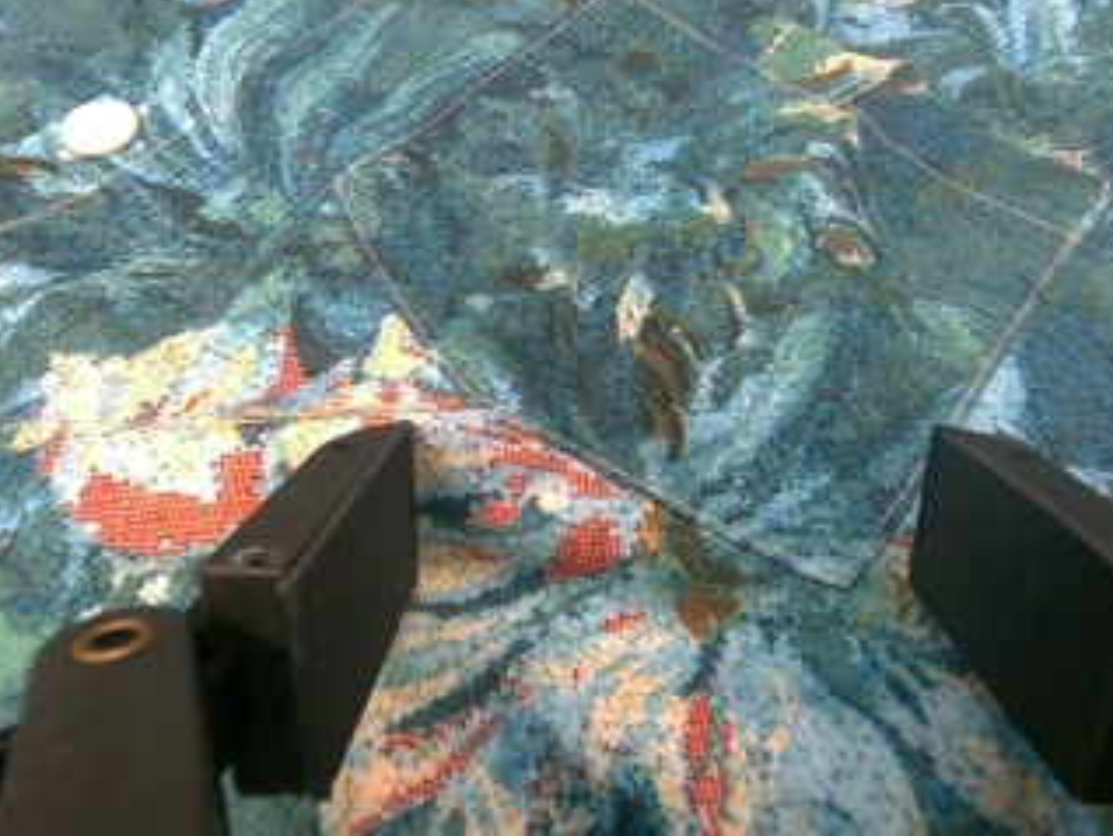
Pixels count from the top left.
Edge to edge, the white button at pixel [96, 127] spans 1.4 cm.
The white button at pixel [96, 127] and the chest pocket at pixel [726, 292] are 11.6 cm apart.
Seen from the camera, the white button at pixel [96, 127] lies at a depth of 13.6 cm.
